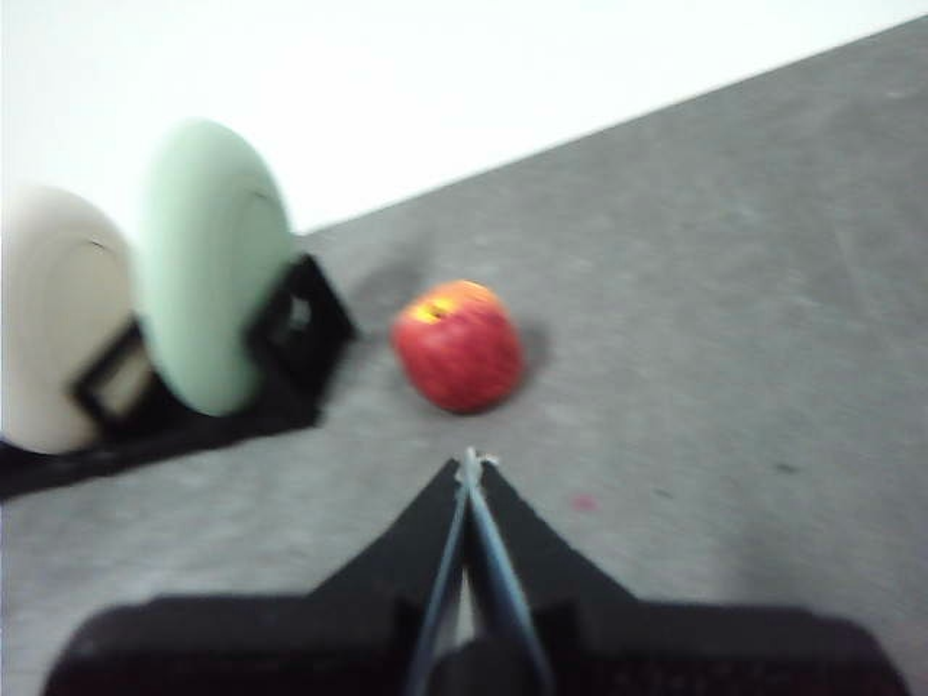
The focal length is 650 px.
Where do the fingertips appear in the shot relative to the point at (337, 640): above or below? The fingertips appear above the point at (337, 640) in the shot.
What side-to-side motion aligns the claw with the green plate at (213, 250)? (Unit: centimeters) I'd say 15.4 cm to the left.
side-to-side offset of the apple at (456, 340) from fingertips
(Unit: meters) About 0.010 m to the left.
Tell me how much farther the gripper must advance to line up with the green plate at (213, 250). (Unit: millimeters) 268 mm more.
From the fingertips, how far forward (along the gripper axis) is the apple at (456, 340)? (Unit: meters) It's 0.224 m.
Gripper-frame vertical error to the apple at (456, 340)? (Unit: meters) Go 0.056 m down.
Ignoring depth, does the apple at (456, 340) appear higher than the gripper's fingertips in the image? Yes.
